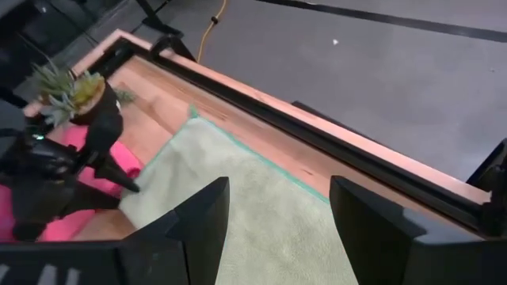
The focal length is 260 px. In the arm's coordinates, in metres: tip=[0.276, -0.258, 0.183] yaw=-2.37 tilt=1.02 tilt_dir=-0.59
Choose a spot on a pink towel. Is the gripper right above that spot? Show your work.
Pink towel: pixel (64, 228)
Where the gripper would land: (331, 268)
Gap right in the picture ≈ -0.391 m
Gap up in the picture ≈ 0.075 m
Picture right, in the arm's axes = (cos(yaw), sin(yaw)) = (cos(-2.37), sin(-2.37)) = (-0.717, -0.697)
Picture up, in the arm's axes = (-sin(yaw), cos(yaw)) = (0.697, -0.717)
Move = gap right × picture right + gap up × picture up = -0.391 × (-0.717, -0.697) + 0.075 × (0.697, -0.717) = (0.333, 0.219) m
Target = tip + move = (0.276, -0.258) + (0.333, 0.219) = (0.609, -0.039) m
Length of the move = √(0.333² + 0.219²) = 0.399 m
Lined up (within 0.02 m)? 0.399 ≥ 0.02, so no
